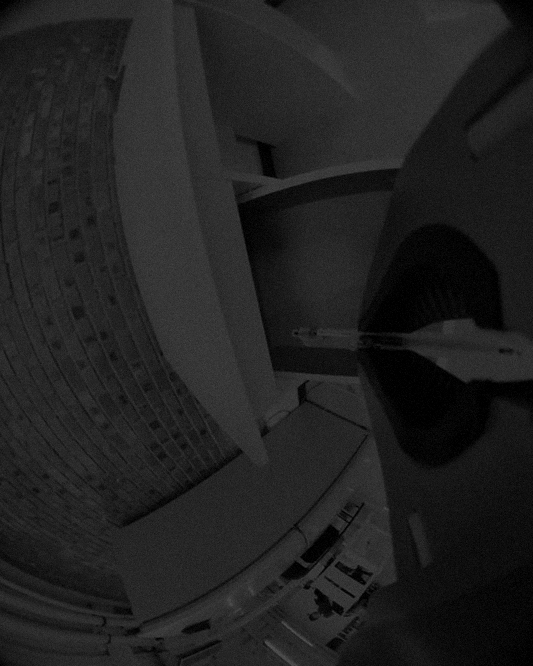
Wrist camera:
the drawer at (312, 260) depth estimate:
12.4 inches.
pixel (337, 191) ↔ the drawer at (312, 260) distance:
4.8 inches.
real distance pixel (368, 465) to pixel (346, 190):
60.2 inches.
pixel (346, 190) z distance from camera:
9.0 inches.
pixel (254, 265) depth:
14.4 inches.
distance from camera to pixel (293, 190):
8.9 inches.
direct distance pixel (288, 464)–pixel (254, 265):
39.0 inches.
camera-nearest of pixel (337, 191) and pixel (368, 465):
Pixel (337, 191).
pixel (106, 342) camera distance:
21.3 inches.
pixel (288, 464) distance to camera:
34.0 inches.
